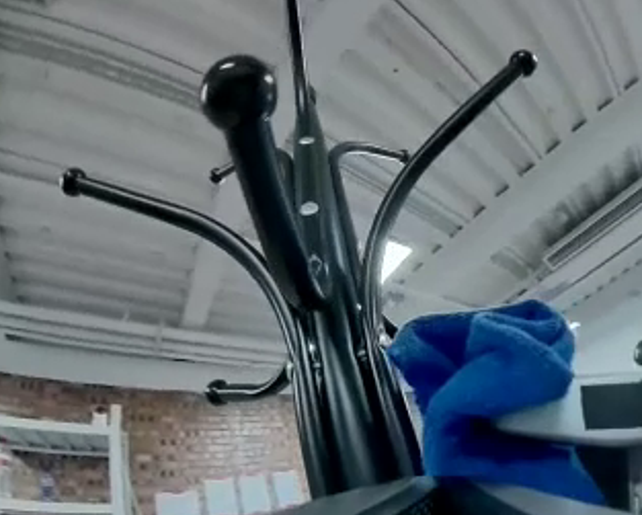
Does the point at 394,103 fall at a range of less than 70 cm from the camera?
nope
